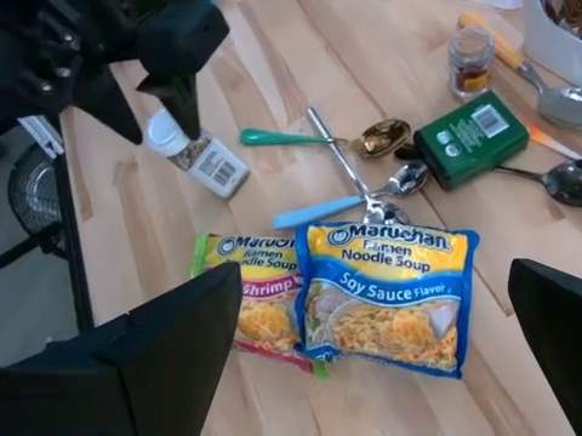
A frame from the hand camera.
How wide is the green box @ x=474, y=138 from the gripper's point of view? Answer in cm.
My estimate is 8.3 cm.
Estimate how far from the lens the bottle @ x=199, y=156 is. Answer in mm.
Close to 361 mm.
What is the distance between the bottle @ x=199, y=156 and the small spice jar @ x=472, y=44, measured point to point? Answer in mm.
About 264 mm, straight-line.
